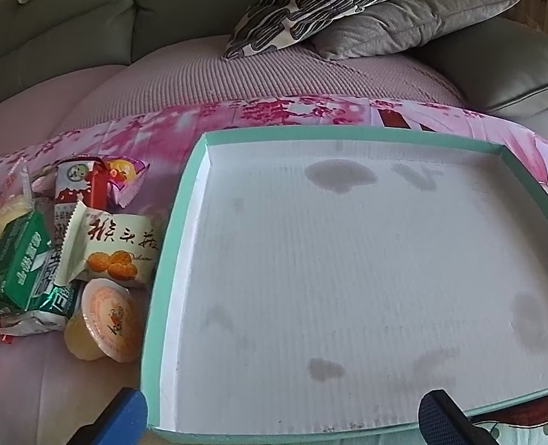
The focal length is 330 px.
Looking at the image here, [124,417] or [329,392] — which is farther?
[329,392]

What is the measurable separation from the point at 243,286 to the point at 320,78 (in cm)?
37.7

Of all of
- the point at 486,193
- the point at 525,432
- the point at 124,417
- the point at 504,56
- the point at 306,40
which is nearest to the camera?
the point at 124,417

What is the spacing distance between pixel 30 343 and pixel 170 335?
11.3 cm

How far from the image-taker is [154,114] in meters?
0.397

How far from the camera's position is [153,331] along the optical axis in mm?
140

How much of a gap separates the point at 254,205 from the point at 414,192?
0.128 meters

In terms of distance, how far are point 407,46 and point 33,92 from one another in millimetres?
993

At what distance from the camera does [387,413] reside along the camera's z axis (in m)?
0.128

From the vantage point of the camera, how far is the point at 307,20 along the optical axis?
18.68 inches

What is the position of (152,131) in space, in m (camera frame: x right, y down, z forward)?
(-0.138, -0.111, 0.354)

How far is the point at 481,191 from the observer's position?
0.836ft

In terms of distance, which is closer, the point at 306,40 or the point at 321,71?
the point at 321,71

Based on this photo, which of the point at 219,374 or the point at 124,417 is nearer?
the point at 124,417

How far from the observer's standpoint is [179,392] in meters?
0.141

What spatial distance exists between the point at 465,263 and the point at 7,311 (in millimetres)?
301

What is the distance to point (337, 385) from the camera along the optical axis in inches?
5.57

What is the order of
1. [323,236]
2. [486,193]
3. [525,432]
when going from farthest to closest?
[486,193]
[323,236]
[525,432]

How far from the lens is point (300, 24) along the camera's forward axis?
48.4 centimetres

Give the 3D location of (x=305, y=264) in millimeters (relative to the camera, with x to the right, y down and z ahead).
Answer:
(19, 25, 198)

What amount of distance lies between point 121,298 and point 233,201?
112 millimetres

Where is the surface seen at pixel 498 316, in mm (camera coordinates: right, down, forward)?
(139, 51, 162)

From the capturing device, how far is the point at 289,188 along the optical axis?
254mm
